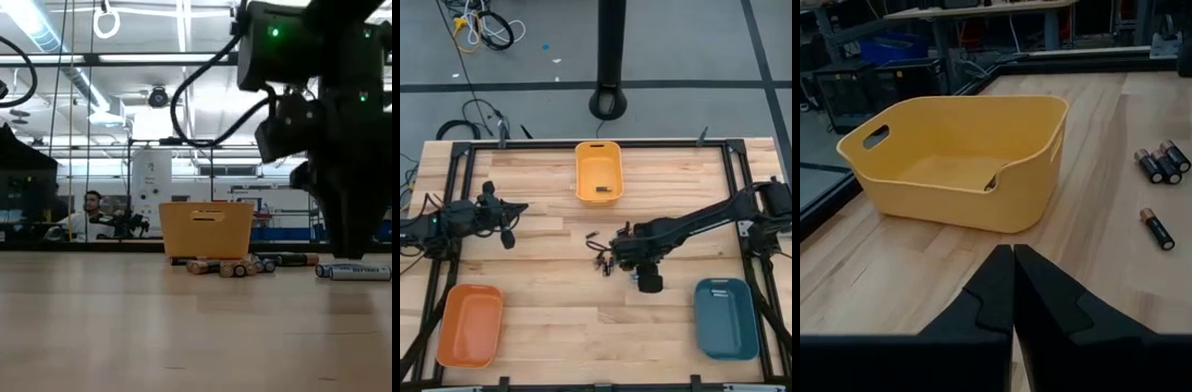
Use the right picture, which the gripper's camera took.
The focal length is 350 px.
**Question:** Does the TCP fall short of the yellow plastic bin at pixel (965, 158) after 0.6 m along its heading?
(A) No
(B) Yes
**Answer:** A

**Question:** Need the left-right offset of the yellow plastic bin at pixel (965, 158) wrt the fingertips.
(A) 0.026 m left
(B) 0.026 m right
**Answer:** A

